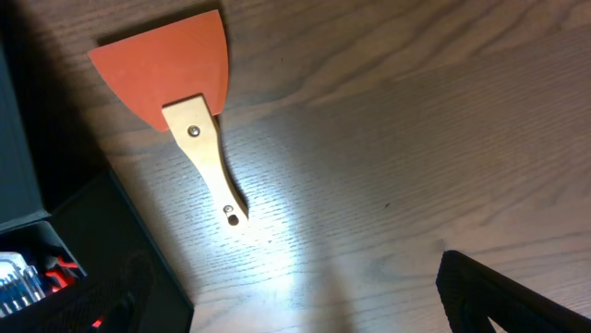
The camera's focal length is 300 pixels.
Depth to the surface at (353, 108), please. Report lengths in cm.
26.0
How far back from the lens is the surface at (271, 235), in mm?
301
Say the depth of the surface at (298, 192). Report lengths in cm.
28.6
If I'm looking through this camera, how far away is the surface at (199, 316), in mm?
333
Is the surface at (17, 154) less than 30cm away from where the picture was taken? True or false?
true
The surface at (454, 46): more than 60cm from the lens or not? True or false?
false
